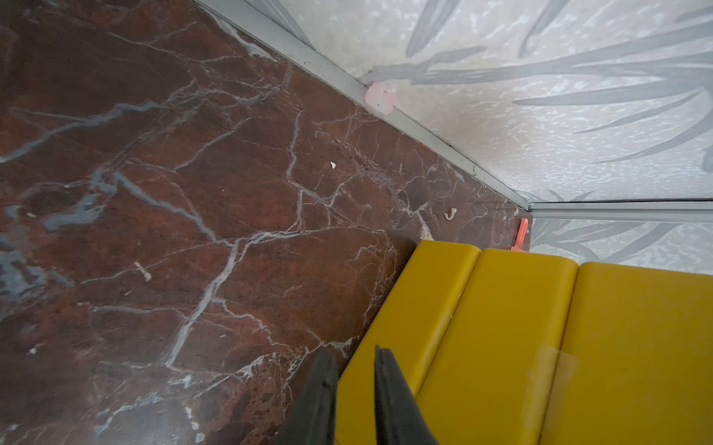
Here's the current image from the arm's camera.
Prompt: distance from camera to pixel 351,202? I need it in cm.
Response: Approx. 24.3 centimetres

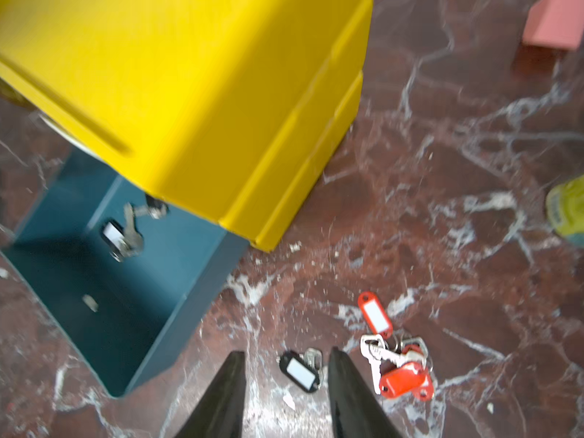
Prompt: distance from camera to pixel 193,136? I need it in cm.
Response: Approx. 10.8 centimetres

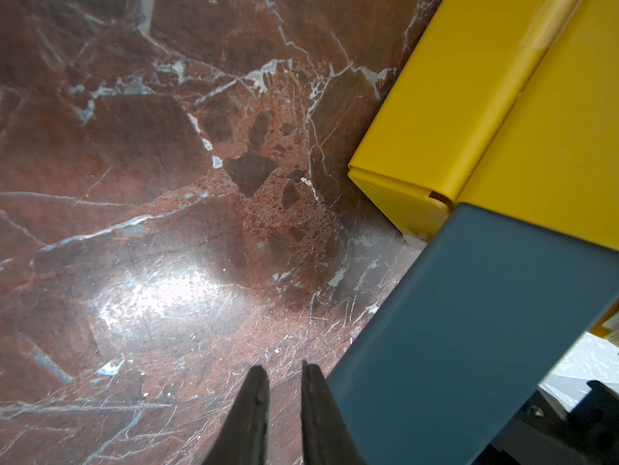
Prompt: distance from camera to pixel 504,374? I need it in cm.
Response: Approx. 10.6 centimetres

